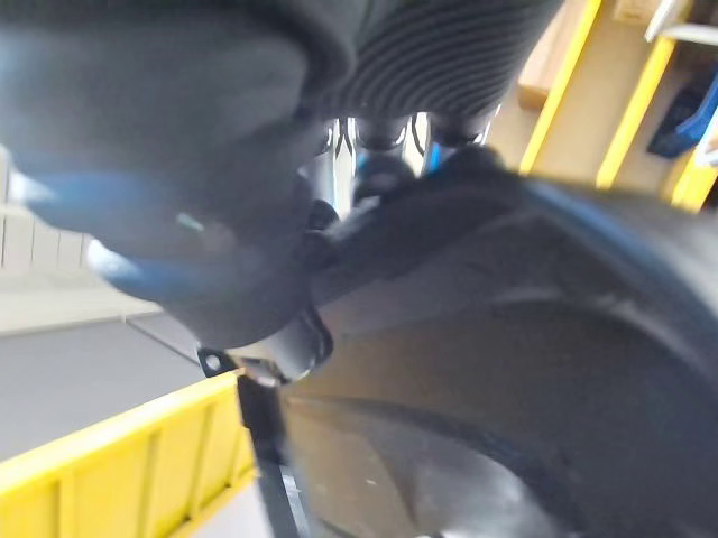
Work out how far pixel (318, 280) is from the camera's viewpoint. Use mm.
112 millimetres
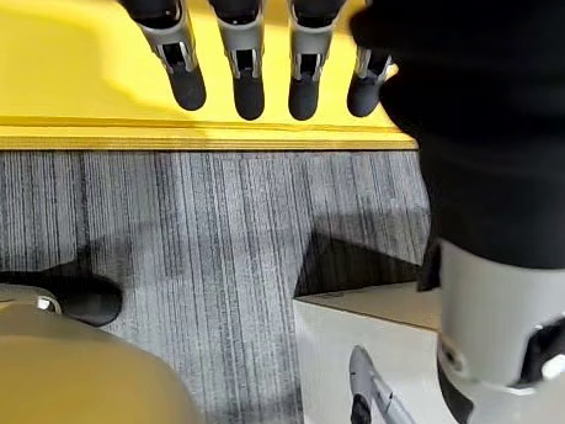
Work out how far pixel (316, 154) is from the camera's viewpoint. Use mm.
702 millimetres
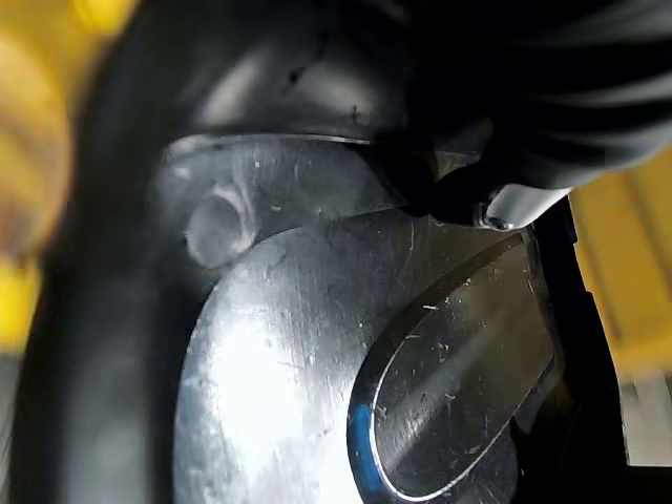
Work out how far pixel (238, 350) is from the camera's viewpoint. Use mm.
63 millimetres
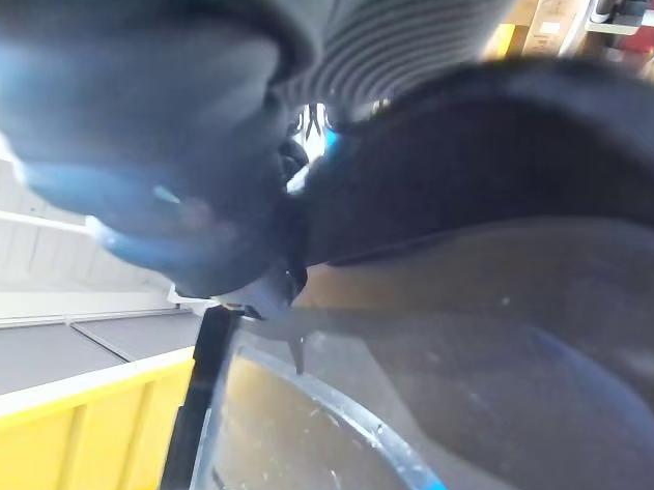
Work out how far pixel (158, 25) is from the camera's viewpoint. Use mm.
37 millimetres
